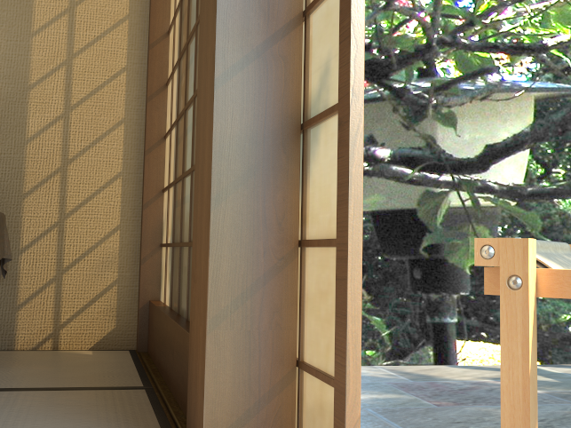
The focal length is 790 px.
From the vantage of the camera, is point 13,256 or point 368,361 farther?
point 368,361

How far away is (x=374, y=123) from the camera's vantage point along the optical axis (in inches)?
323

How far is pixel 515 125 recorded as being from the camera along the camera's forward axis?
7549 mm

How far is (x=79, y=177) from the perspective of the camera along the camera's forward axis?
3.60 metres

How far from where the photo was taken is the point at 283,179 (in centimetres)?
165

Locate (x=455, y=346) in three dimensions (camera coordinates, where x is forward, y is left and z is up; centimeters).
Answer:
(773, -163, -128)

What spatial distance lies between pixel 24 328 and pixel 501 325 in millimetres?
2474

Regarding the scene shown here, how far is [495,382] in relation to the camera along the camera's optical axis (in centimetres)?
364

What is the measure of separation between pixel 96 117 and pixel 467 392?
6.70ft

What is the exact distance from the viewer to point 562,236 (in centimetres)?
726

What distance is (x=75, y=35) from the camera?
362 centimetres

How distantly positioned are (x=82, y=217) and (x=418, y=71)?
5218mm

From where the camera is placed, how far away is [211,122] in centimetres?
163

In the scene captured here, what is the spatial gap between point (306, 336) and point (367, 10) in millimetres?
7158

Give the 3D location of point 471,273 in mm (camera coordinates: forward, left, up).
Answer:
(7691, -1795, -574)

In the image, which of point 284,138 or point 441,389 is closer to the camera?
point 284,138

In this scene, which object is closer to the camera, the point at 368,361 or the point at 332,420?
the point at 332,420

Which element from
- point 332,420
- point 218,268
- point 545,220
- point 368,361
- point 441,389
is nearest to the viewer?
point 332,420

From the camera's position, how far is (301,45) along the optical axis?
1675 mm

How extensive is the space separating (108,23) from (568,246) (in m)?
2.41

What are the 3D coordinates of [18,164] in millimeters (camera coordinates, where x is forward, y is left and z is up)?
(3536, 1215, 224)

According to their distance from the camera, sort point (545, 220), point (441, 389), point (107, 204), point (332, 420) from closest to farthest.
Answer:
point (332, 420) < point (441, 389) < point (107, 204) < point (545, 220)

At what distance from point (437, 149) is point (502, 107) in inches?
29.4
